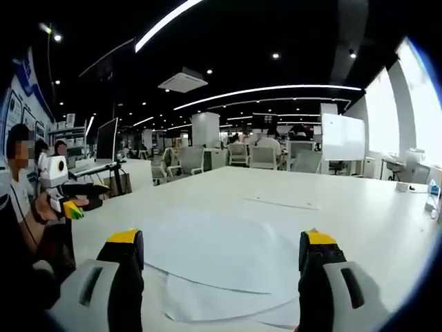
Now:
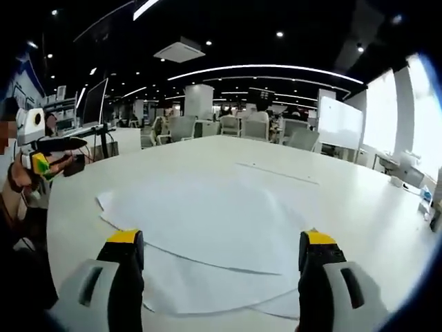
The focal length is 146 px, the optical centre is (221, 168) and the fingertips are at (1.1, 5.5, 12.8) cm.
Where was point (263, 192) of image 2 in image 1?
[264, 225]
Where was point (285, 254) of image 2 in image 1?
[279, 277]
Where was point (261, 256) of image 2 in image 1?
[257, 280]
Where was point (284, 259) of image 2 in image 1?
[277, 280]
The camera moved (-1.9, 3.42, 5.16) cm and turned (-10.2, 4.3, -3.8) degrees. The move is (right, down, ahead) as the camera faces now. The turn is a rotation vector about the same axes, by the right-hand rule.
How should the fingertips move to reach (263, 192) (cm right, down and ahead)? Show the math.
Match in image 1: (264, 225)
Lens distortion: too large to triangulate
Depth by eye ≈ 31.6 cm
Right of the camera ≈ 9.6 cm
Down from the camera ≈ 5.6 cm
Offset = (right, down, depth) - fingertips = (9.6, 5.6, 31.6) - (1.1, 5.5, 12.8) = (8.5, 0.1, 18.8) cm
Between the fingers? no
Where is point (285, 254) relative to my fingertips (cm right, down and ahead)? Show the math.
Match in image 1: (279, 277)
Lens distortion: large, but it has little effect on this depth
Without the rotation = (279, 277) rotated by (10.2, -4.3, 3.8) degrees = (256, 242)
Shift in x = 256 - 285 = -29 px
Pixels from centre = 256 - 221 = 35 px
Depth = (focal length × move right - pixels from centre × move ahead) / shift = (146 × (-1.9) - 35 × 5.16) / (-29) = (-277.4 - 180.6) / (-29) = -458 / (-29) = 15.8 cm
Right of the camera ≈ 8.7 cm
Down from the camera ≈ 11.7 cm
Offset = (right, down, depth) - fingertips = (8.7, 11.7, 15.8) - (1.1, 5.5, 12.8) = (7.6, 6.2, 3.0) cm
Between the fingers? no
